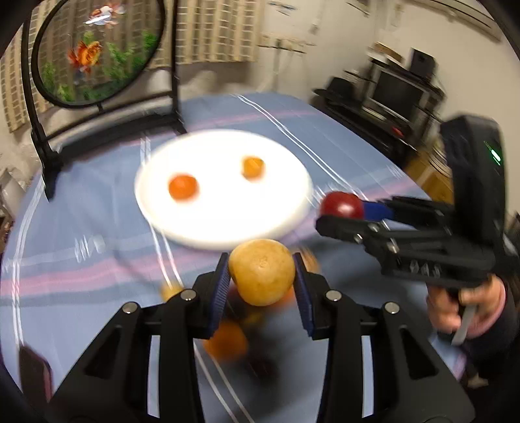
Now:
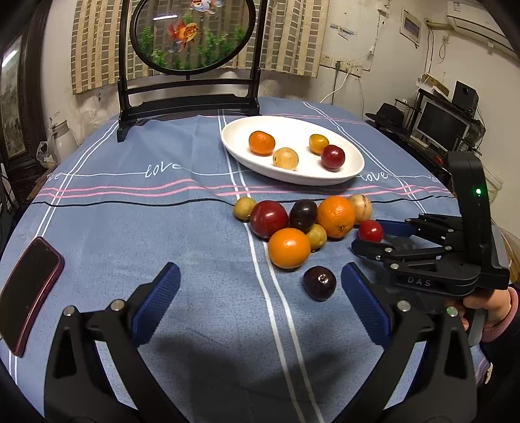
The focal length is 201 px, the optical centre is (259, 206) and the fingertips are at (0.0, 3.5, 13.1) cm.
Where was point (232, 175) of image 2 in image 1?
[155, 236]
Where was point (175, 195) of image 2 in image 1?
[105, 279]
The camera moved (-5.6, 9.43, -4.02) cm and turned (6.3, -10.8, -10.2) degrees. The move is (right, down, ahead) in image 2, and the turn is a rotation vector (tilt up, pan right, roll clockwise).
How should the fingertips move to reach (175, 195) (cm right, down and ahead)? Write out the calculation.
Match in image 1: (105, 279)
Lens distortion: too large to triangulate
Depth by eye ≈ 23.4 cm
Right of the camera ≈ -10.5 cm
Down from the camera ≈ -1.4 cm
Offset = (right, down, depth) − fingertips = (-10.5, -1.4, 23.4) − (0.0, 3.5, 13.1) = (-10.5, -4.9, 10.3) cm
Between the fingers? no
